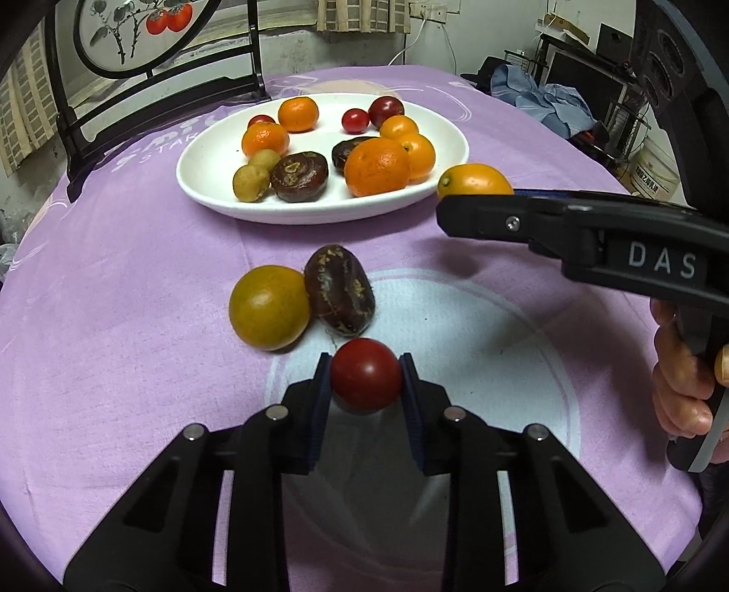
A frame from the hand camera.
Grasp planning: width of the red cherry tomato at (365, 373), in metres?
About 0.028m
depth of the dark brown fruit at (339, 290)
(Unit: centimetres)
About 11.7cm
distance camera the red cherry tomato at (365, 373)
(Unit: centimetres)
About 10.3cm
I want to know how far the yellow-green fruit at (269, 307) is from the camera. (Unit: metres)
About 0.112m
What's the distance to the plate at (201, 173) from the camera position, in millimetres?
About 198mm
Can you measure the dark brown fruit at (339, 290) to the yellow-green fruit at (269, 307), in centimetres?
About 3.1cm
